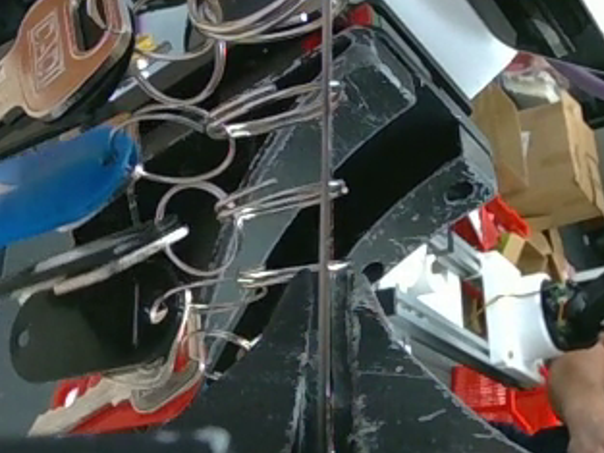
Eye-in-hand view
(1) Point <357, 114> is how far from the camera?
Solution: It's about 0.195 m away.
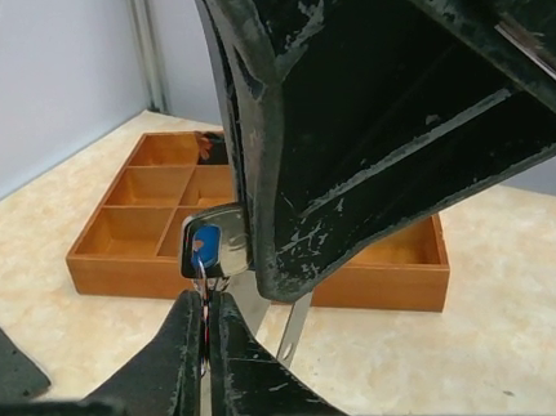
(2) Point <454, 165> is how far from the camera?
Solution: It's about 0.122 m away.
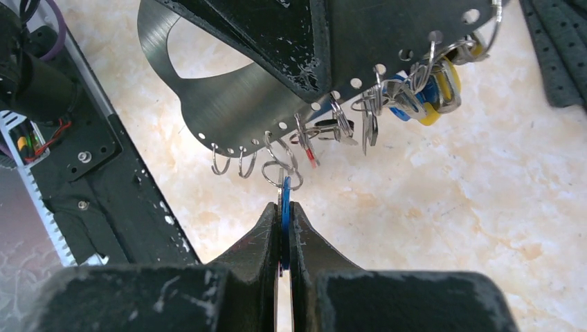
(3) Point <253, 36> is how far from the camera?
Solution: It's about 0.104 m away.
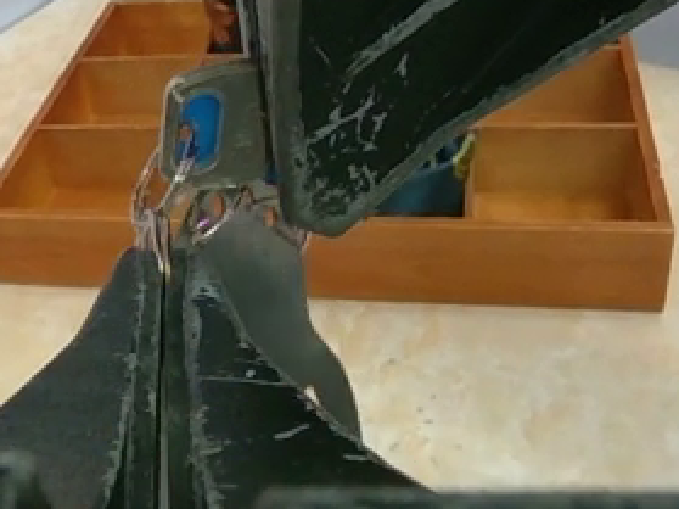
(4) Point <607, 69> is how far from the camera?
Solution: It's about 0.630 m away.
